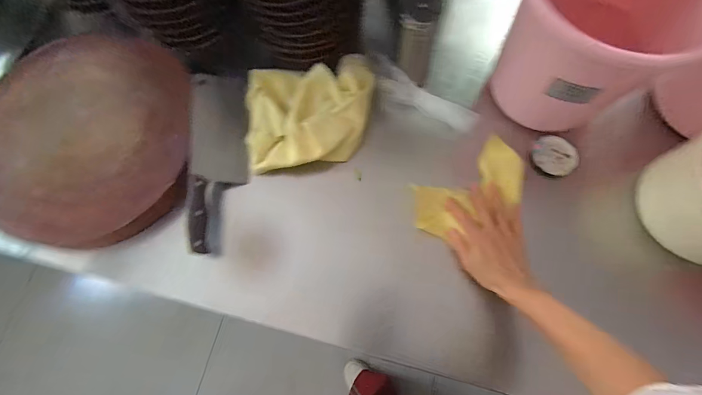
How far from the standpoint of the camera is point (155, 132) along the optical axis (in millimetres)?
578

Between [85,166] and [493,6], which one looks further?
[493,6]

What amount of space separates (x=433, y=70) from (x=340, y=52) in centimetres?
29.1

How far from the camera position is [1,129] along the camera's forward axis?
58.0cm

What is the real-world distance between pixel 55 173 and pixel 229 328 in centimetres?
101.7

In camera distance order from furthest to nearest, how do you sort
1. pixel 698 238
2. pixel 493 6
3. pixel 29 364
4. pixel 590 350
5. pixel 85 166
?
pixel 29 364 → pixel 493 6 → pixel 85 166 → pixel 698 238 → pixel 590 350

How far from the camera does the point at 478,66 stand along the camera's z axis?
741 mm

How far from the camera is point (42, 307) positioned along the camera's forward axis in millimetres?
1437

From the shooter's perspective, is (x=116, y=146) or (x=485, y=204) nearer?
(x=485, y=204)

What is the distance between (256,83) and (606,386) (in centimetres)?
61.3

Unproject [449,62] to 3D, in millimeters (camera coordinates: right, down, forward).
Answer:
(225, -307, 765)

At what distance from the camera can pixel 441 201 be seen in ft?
1.767

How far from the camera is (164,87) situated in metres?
0.589

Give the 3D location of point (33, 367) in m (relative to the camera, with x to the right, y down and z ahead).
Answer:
(-1.272, 0.681, 1.366)

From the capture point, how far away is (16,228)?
541mm

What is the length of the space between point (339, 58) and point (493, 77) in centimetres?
26.8

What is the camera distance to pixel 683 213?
0.439m

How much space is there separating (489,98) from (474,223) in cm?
23.7

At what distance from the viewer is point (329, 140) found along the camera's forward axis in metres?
0.541

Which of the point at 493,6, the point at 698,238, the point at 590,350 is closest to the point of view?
the point at 590,350

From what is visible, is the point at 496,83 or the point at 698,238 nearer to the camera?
the point at 698,238

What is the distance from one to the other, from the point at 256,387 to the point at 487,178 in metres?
1.415

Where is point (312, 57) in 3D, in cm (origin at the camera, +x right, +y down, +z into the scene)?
(-6.7, -24.5, 59.3)
